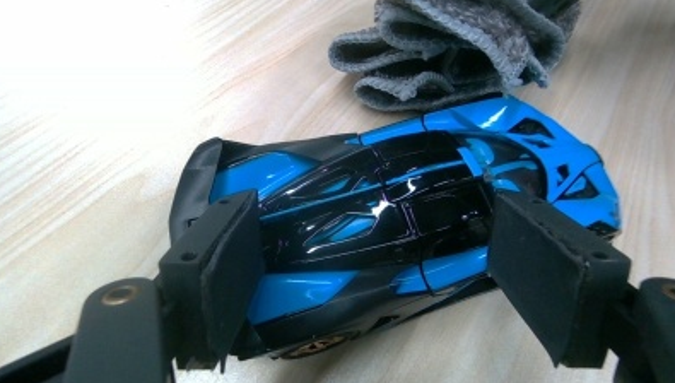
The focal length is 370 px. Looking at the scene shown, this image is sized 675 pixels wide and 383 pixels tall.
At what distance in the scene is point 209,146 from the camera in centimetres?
10.6

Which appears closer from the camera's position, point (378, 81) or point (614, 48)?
point (378, 81)

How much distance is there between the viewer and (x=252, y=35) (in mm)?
204

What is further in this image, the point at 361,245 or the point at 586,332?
the point at 361,245

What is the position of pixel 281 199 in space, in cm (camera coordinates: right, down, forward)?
(-1.5, 0.2, 9.8)

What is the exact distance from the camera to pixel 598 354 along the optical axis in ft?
0.21

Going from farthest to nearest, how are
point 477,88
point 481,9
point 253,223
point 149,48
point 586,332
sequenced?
point 149,48
point 477,88
point 481,9
point 253,223
point 586,332

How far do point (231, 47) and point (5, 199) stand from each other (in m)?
0.12

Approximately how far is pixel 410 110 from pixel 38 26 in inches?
8.17

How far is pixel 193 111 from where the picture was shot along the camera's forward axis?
17.2 cm

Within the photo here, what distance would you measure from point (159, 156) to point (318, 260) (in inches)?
3.82

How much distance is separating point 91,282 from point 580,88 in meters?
0.23

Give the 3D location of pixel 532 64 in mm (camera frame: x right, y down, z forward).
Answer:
(71, -47, 135)

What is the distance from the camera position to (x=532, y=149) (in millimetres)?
133

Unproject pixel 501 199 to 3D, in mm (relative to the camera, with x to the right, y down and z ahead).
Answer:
(38, 2, 85)

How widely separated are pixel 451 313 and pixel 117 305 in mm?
100

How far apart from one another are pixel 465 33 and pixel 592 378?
0.373 ft

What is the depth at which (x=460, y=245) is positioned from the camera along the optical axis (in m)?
0.10

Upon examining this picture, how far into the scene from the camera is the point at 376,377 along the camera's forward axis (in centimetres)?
11.4

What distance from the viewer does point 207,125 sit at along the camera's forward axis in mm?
168

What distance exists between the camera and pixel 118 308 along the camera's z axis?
60mm

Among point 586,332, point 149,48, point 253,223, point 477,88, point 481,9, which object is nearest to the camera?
point 586,332
